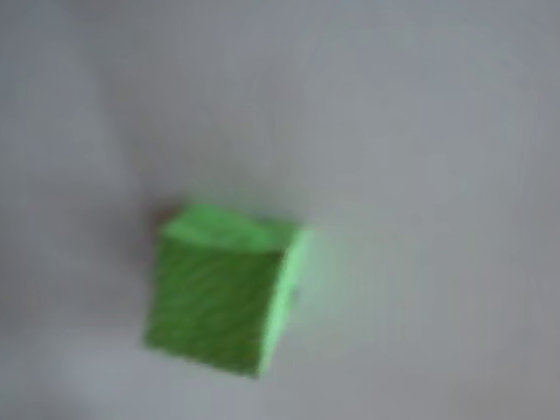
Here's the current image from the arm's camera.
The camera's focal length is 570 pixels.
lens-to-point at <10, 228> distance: 6.8 inches.
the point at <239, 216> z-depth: 6.5 inches.
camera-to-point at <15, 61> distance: 6.4 inches.
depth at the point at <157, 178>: 6.6 inches.
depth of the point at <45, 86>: 6.4 inches.
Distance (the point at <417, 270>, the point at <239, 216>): 2.1 inches.
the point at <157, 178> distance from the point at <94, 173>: 0.7 inches.
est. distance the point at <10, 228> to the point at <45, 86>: 1.8 inches.
